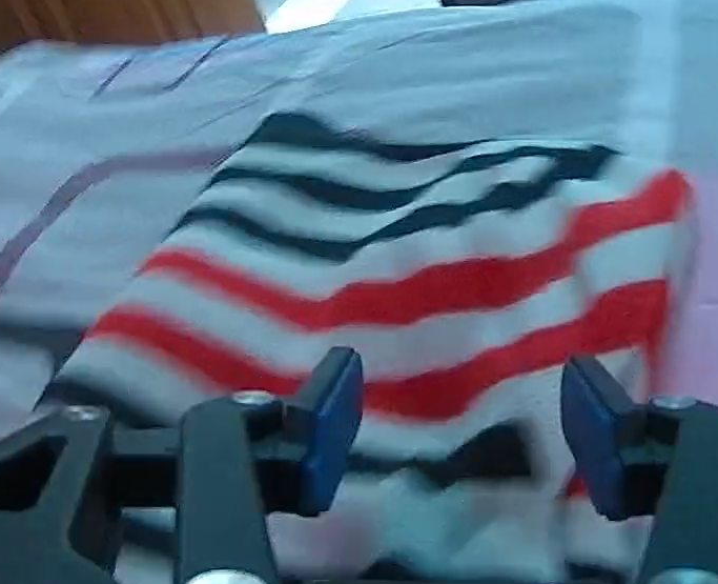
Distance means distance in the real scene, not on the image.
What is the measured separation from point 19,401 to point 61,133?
291 millimetres

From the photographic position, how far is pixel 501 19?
1.529 ft

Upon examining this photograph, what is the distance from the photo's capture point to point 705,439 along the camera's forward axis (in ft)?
0.283

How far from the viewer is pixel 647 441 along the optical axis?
0.318 feet

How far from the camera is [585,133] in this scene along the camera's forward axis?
0.351 meters

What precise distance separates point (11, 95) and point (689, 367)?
65.7 centimetres

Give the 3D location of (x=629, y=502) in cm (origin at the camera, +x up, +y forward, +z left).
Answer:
(-2.9, 9.6, -3.5)

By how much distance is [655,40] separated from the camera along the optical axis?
0.388m

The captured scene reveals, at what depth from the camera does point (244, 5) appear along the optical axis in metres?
2.331

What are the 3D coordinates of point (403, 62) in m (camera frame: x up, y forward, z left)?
(0.141, 0.469, -0.026)

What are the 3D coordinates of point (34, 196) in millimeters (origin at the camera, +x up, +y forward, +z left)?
(61, 521, 233)

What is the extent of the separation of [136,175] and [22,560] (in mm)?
451

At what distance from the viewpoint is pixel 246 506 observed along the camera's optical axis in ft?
0.253

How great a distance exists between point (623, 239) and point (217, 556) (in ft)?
0.695

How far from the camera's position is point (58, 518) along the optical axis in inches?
2.87

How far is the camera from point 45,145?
1.888 ft
